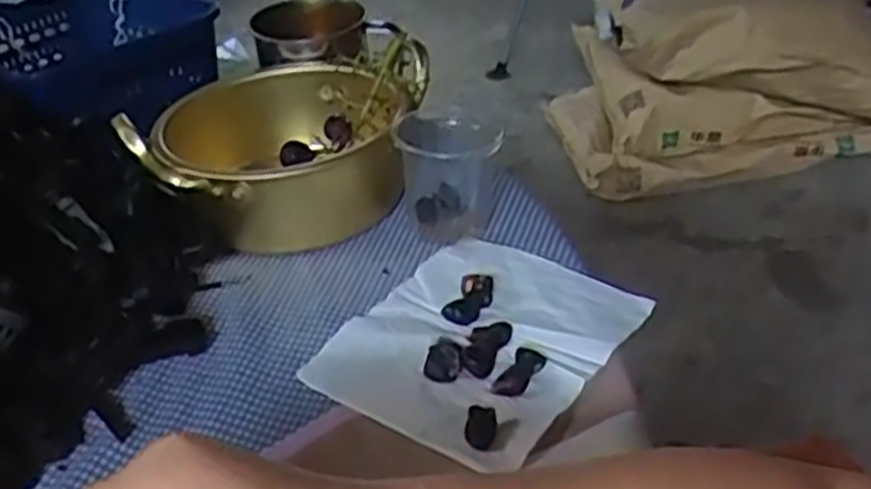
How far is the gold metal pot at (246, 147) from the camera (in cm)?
61.5
